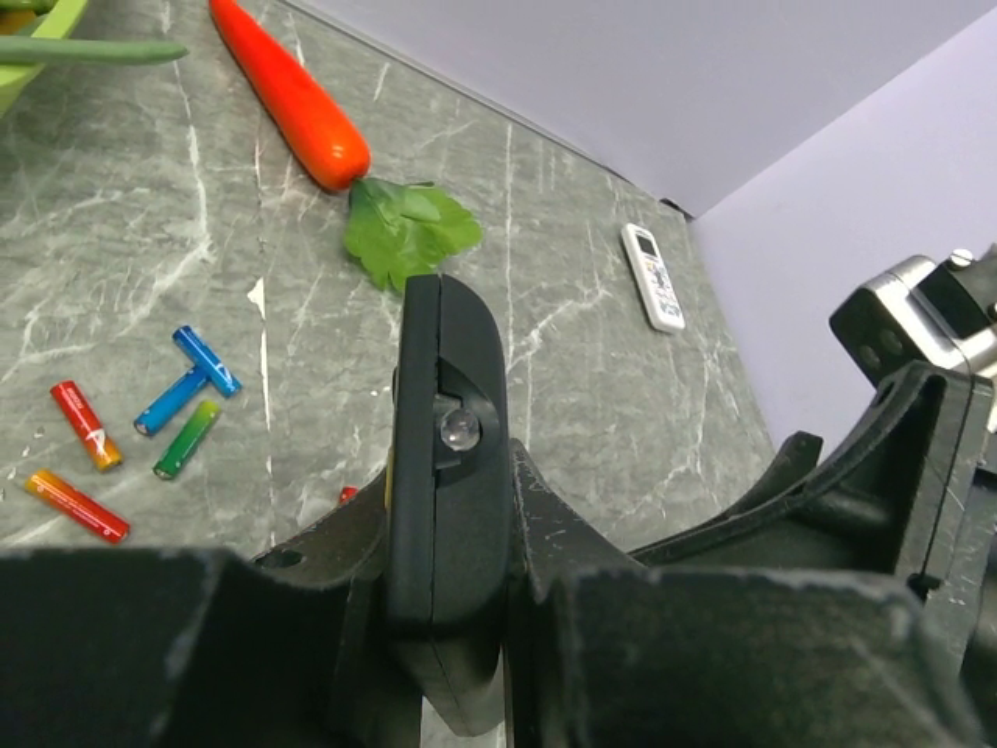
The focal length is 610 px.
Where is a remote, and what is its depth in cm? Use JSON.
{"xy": [659, 296], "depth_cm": 65.2}
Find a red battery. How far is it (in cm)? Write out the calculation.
Location: (78, 412)
Edge pixels: (60, 384), (113, 467)
Size in pixels = sqrt((113 - 60)^2 + (467 - 384)^2) = 98 px
Actual size: about 4.4 cm
Distance = focal length * actual size / size in pixels = 610 * 4.4 / 98 = 27.4 cm
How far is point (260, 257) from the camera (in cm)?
37.7
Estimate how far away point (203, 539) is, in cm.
28.6
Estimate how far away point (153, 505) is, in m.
0.279
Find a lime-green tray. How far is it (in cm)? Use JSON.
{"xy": [47, 30], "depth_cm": 26.1}
